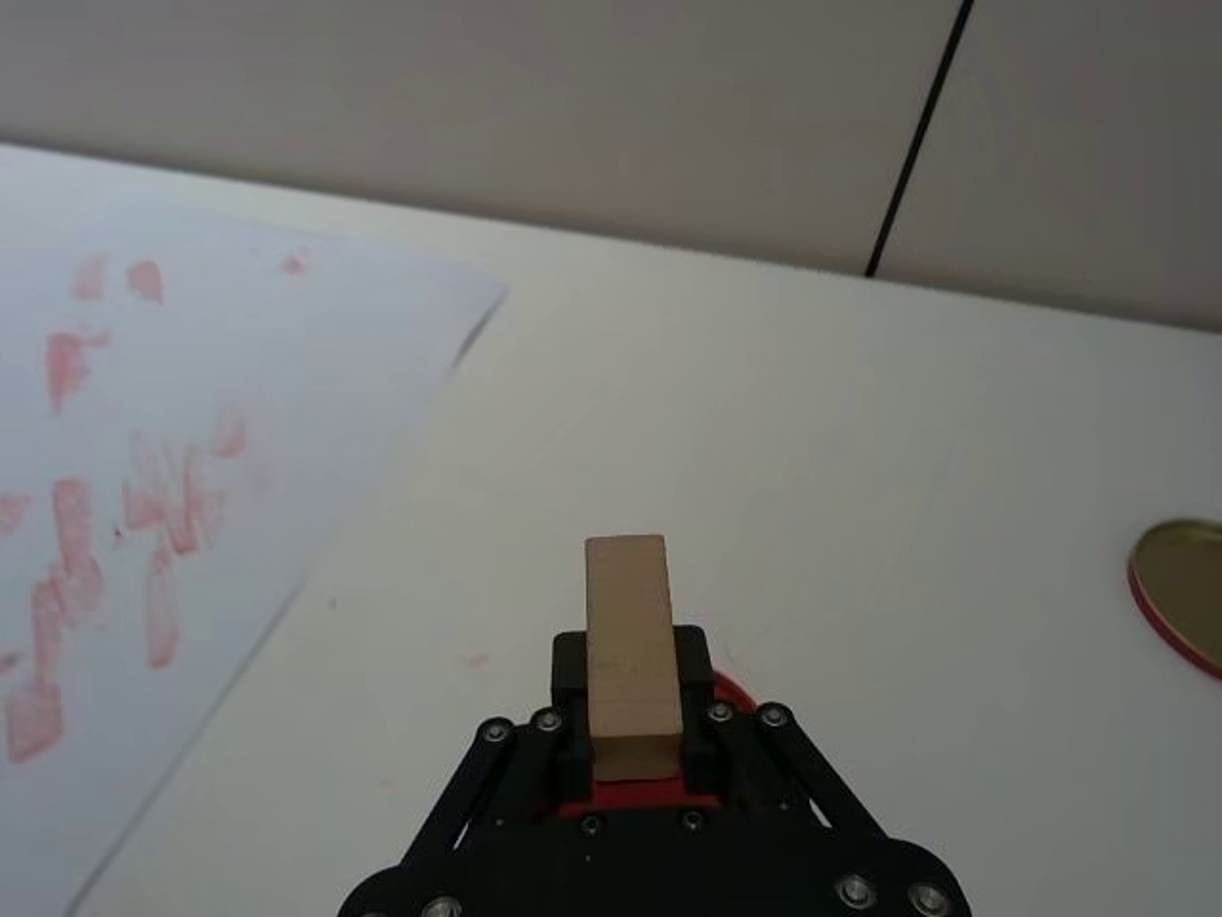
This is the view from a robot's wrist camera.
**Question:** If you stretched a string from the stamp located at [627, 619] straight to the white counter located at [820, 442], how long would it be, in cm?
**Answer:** 14.4 cm or so.

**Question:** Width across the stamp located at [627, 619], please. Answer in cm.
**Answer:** 1.9 cm, roughly.

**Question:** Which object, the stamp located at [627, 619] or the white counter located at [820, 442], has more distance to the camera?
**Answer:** The white counter is the farther one.

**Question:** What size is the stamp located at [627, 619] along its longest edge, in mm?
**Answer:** I'd guess 52 mm.

